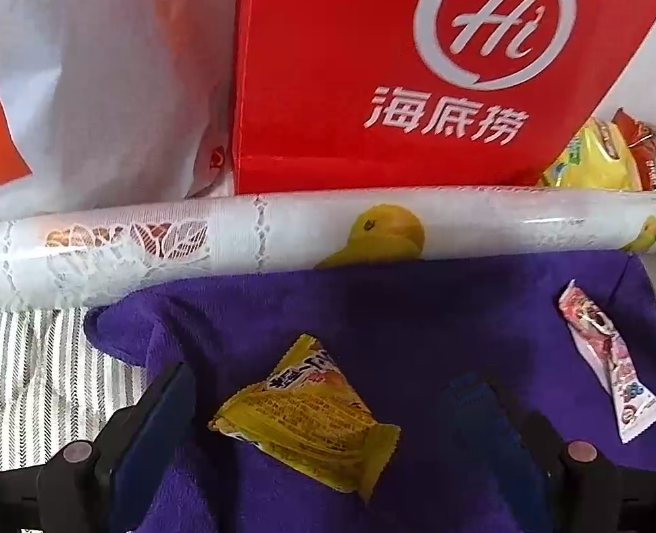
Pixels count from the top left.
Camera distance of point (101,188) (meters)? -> 0.172 metres
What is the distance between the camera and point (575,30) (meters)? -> 0.158 metres
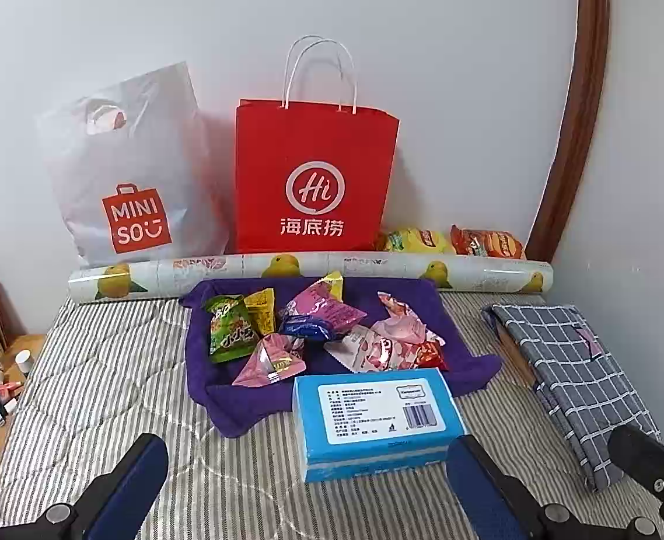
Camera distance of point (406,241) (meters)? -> 0.647 metres
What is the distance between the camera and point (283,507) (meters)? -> 0.265 metres
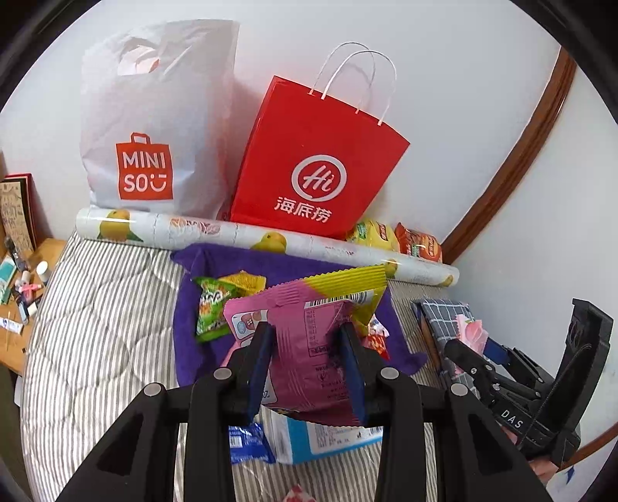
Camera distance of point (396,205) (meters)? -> 0.571 metres
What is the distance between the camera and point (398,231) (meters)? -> 0.613 metres
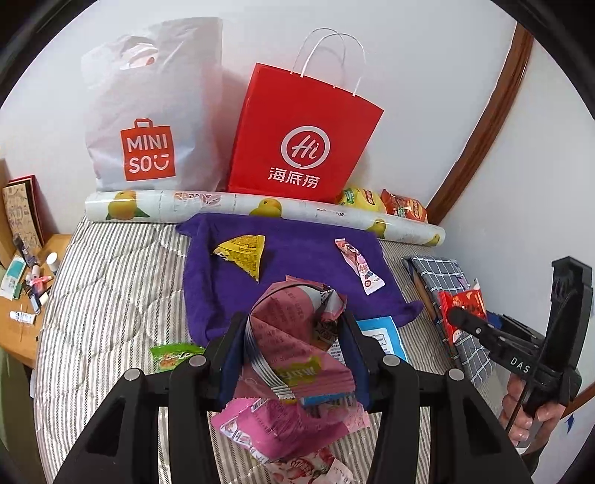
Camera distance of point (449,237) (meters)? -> 0.683 metres
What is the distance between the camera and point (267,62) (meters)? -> 0.307 metres
